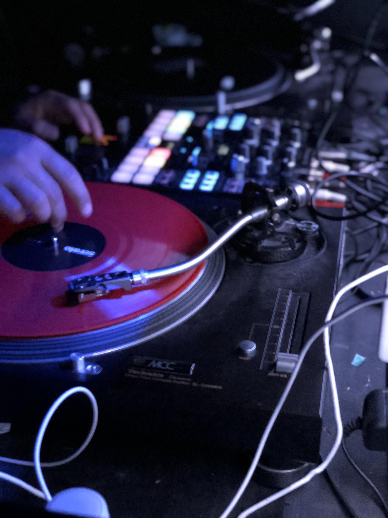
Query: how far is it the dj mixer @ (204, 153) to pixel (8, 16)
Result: As the crow flies, the dj mixer @ (204, 153) to pixel (8, 16) is 1.9 feet.
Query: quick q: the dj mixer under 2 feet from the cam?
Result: no
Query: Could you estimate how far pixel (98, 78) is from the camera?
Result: From where the picture was taken, pixel (98, 78) is about 5.1 feet away.
